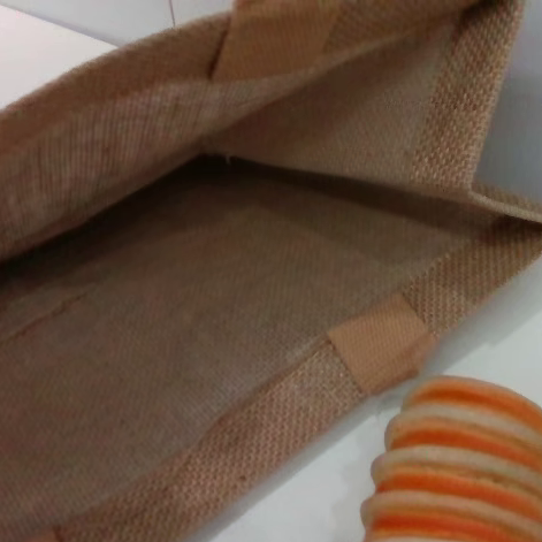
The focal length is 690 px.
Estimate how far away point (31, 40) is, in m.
0.585
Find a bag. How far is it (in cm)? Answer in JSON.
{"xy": [236, 212], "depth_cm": 32.7}
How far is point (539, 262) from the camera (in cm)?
29.3
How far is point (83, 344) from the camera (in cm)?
27.8
